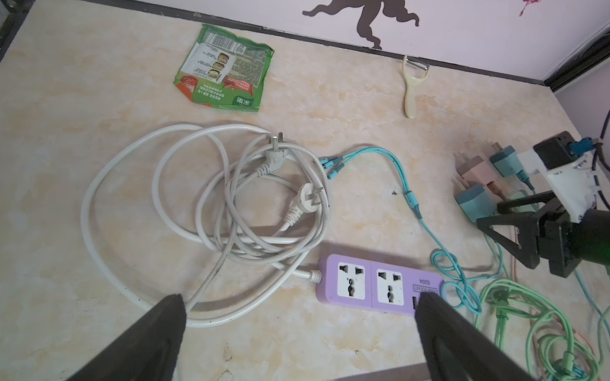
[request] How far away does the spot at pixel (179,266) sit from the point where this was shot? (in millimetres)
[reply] 277 millimetres
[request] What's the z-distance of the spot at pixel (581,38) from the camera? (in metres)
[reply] 0.601 metres
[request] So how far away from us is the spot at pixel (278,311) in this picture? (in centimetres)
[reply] 29.2 centimetres
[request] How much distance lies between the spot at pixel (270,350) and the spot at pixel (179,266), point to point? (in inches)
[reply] 5.1 inches
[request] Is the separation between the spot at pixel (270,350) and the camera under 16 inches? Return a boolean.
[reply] true
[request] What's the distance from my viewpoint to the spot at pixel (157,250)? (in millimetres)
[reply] 275 millimetres
